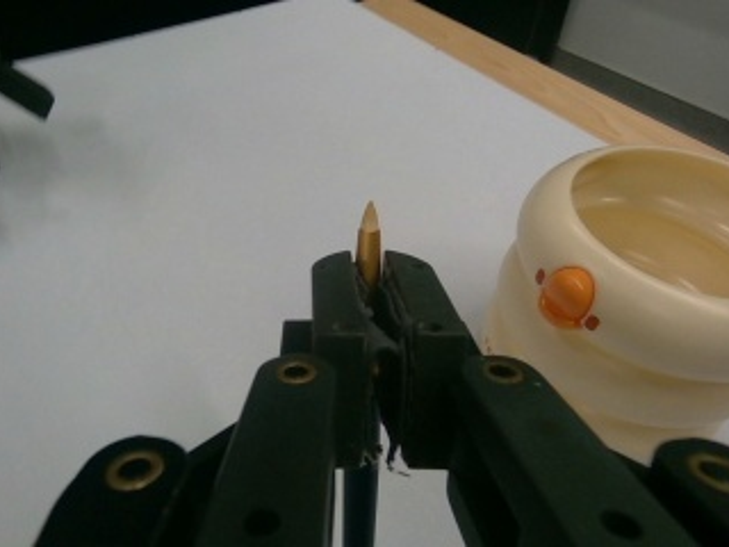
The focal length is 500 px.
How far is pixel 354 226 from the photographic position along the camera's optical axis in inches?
12.34

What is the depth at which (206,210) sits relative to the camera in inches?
12.54

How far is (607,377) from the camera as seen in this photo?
181 mm

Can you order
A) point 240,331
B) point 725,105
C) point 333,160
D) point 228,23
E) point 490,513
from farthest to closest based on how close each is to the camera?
point 725,105 > point 228,23 > point 333,160 > point 240,331 > point 490,513

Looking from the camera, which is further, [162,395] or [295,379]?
[162,395]

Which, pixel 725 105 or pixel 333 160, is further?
pixel 725 105

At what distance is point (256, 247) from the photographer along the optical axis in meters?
0.30

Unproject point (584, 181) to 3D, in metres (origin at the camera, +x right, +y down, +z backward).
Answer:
(0.089, -0.038, -0.211)

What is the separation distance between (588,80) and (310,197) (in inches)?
67.34

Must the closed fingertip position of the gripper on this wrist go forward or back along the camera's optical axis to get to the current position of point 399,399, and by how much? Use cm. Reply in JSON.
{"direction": "back", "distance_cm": 3.0}

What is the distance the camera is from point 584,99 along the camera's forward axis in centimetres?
46.9

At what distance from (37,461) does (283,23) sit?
1.538 feet

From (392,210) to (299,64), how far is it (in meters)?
0.22

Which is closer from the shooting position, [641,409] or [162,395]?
[641,409]

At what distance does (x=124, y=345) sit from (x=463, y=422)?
0.735 ft

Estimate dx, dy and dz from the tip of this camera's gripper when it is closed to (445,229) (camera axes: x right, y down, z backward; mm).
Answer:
(51, -34, -203)

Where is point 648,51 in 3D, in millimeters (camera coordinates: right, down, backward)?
(846, -667, -1552)

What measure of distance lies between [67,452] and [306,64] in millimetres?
378

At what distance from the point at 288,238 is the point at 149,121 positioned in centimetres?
18.2

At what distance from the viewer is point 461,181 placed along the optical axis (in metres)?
0.35

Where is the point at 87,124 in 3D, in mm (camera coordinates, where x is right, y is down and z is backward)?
(-224, -121, -381)

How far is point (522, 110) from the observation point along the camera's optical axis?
0.41 m

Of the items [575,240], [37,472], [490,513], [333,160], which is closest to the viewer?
[490,513]

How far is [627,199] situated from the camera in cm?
22.2

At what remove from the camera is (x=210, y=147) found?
0.37 m

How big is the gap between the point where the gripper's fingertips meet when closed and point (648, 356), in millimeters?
105

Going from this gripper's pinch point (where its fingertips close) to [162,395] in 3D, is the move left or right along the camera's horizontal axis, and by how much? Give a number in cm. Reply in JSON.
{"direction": "left", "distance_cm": 9.6}
